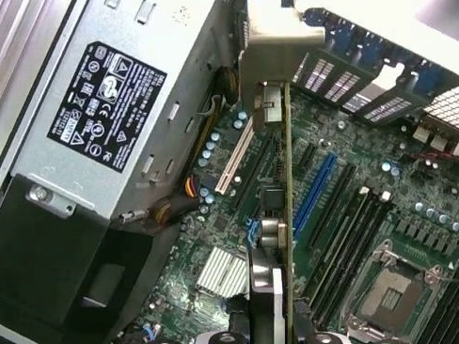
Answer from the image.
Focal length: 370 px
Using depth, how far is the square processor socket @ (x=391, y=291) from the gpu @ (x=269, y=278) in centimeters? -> Roughly 27.4 centimetres.
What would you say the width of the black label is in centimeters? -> Roughly 5.0 centimetres.
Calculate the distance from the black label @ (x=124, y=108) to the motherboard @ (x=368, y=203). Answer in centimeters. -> Roughly 24.0 centimetres.
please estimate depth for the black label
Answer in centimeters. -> Roughly 21.7 centimetres.
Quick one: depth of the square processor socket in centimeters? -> Roughly 36.2 centimetres.
